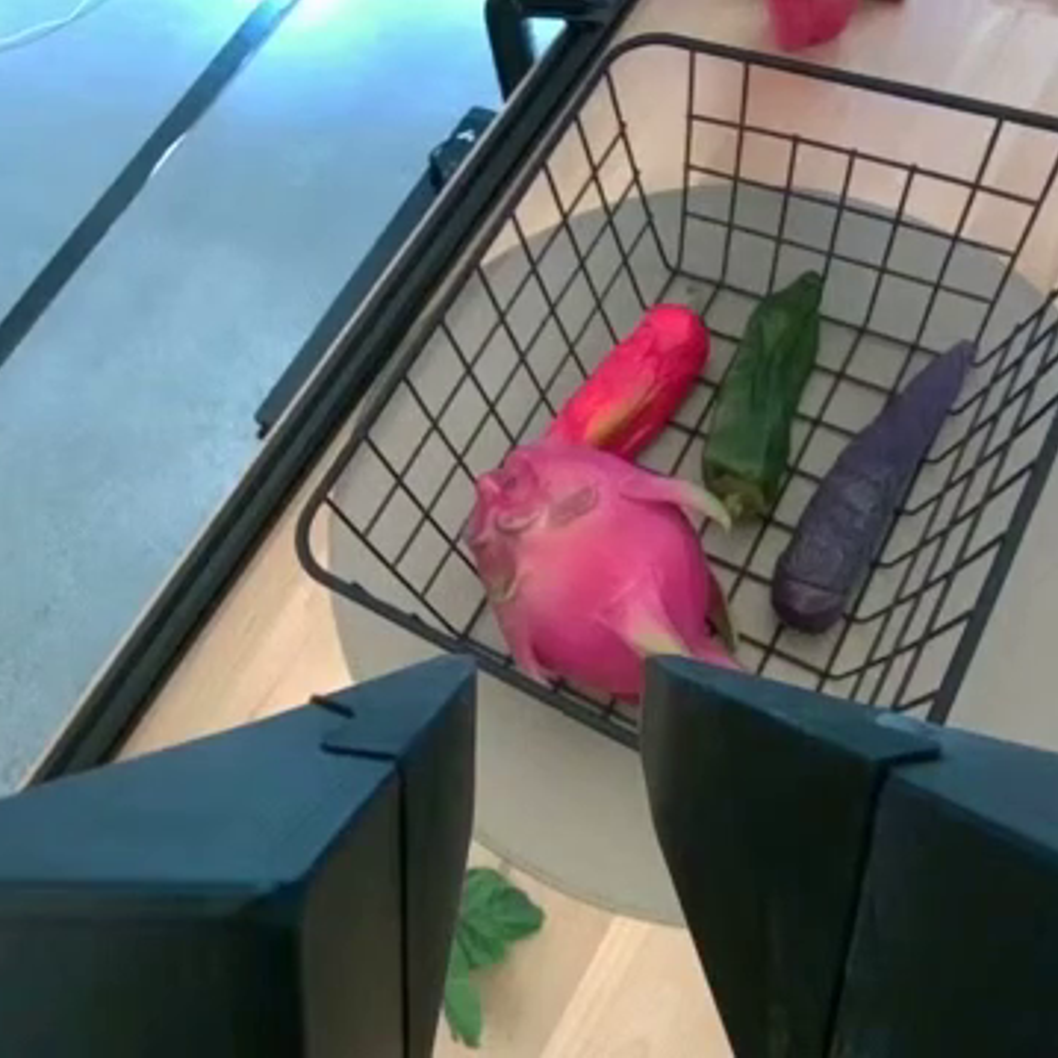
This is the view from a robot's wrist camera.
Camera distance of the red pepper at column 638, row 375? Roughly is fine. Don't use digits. Forty-five centimetres
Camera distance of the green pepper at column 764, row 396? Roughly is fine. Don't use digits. Forty-three centimetres
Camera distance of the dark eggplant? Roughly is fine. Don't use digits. Forty-one centimetres
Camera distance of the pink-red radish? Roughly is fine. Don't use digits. Thirty-five centimetres
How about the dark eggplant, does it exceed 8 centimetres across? Nope
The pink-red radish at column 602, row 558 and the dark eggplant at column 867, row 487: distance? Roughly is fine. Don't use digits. Thirteen centimetres
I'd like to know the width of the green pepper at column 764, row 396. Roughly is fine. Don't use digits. Four centimetres
